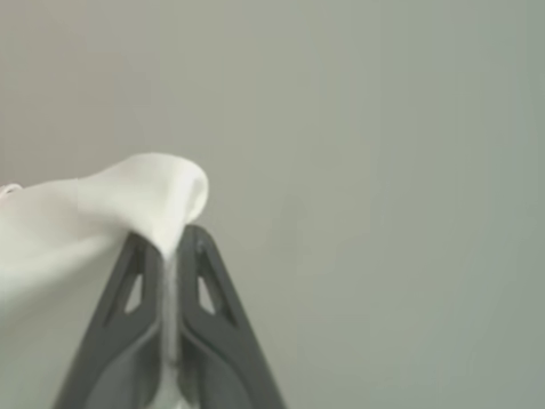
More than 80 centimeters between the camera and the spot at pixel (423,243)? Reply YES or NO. NO
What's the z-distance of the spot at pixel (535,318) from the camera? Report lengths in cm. 39.4 centimeters
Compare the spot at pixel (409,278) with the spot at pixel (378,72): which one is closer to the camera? the spot at pixel (378,72)
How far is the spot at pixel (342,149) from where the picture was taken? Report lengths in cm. 33.4 centimeters
